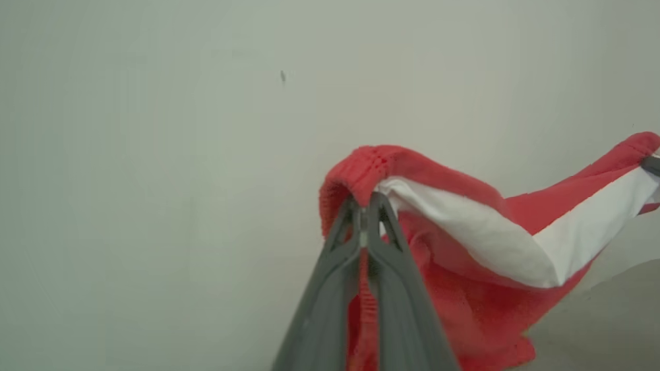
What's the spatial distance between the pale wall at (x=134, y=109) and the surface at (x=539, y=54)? 44.6 centimeters
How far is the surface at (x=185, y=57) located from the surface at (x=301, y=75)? Straight line: 8.9 centimeters.
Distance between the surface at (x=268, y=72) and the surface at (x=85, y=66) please They're about 12.2 centimeters apart.
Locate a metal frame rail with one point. I don't see a metal frame rail.
